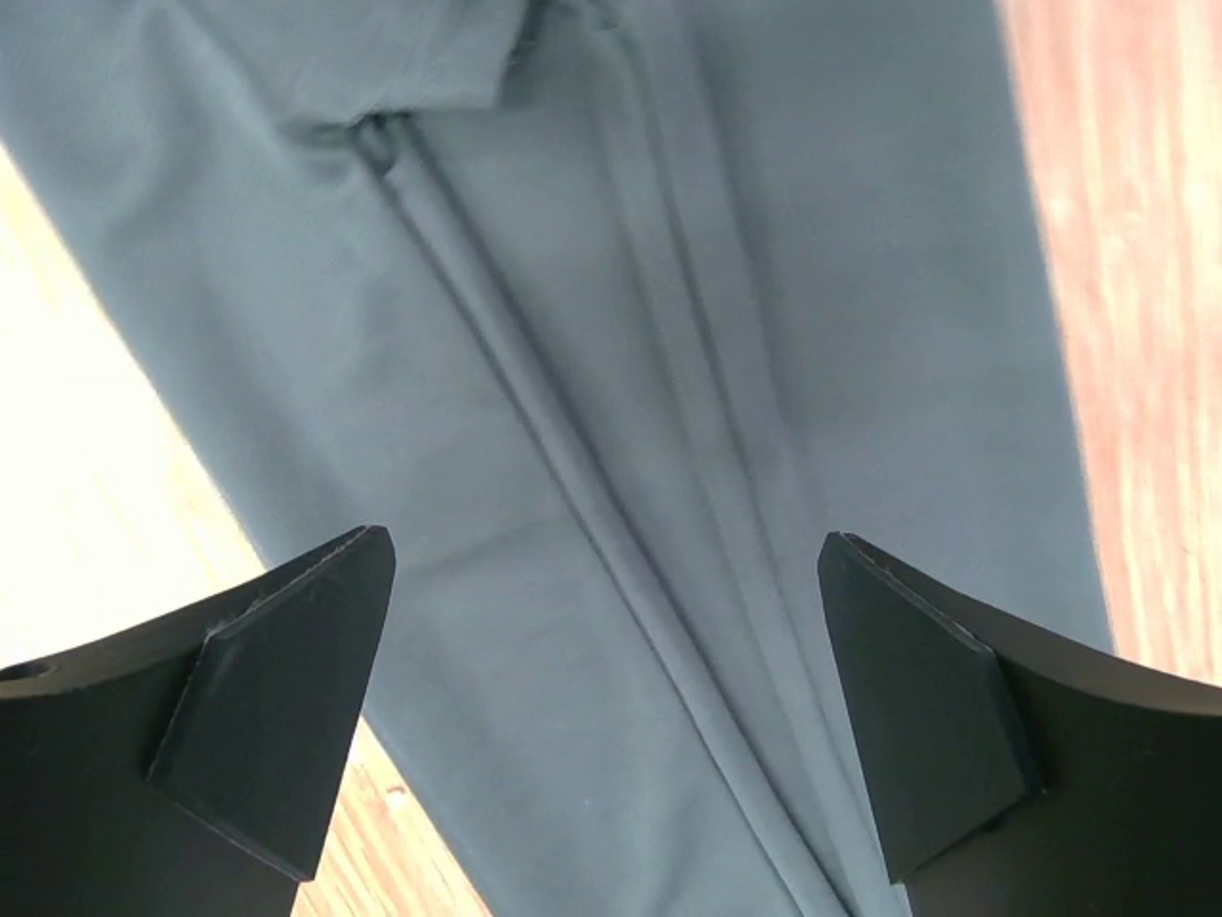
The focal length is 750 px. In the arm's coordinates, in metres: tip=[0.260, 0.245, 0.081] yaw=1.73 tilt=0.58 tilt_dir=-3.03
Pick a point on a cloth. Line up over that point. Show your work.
Cloth: at (631, 497)
Going straight down, the gripper lands at: (595, 451)
Offset right in the image ≈ 0.010 m
Offset up in the image ≈ -0.014 m
Image right, in the arm's axes = (cos(yaw), sin(yaw)) = (cos(1.73), sin(1.73)) = (-0.159, 0.987)
Image up, in the arm's axes = (-sin(yaw), cos(yaw)) = (-0.987, -0.159)
Move = offset right × image right + offset up × image up = 0.010 × (-0.159, 0.987) + (-0.014) × (-0.987, -0.159) = (0.012, 0.012) m
New position = tip + move = (0.260, 0.245) + (0.012, 0.012) = (0.272, 0.257) m
Distance to move = √(0.012² + 0.012²) = 0.017 m
Already lined up (within 0.02 m)? 0.017 < 0.02, so yes
